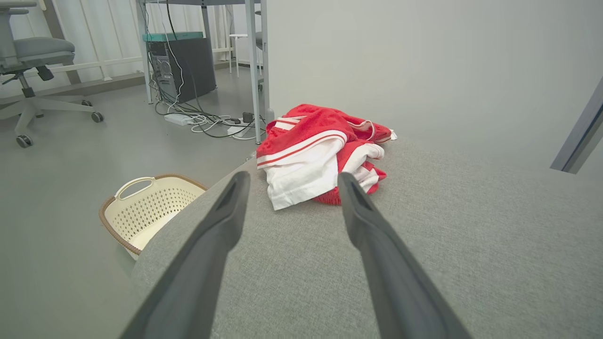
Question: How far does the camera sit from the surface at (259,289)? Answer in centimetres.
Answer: I'd say 22 cm.

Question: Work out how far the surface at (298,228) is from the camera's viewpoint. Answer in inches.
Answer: Around 11 in.

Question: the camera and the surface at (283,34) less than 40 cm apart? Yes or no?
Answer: no

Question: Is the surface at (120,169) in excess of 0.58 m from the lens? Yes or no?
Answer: yes

